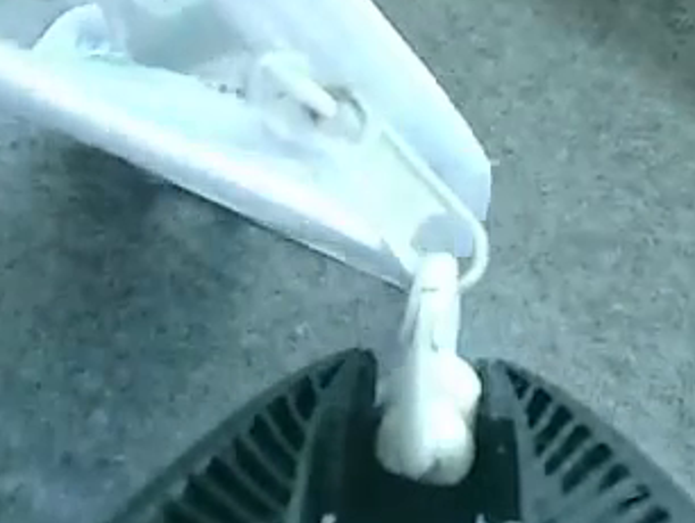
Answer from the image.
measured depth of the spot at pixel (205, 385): 27 centimetres.
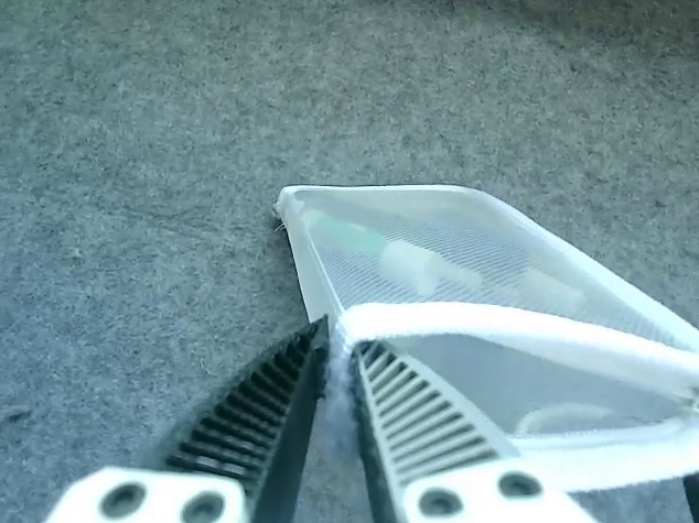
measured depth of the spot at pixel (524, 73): 34 centimetres.
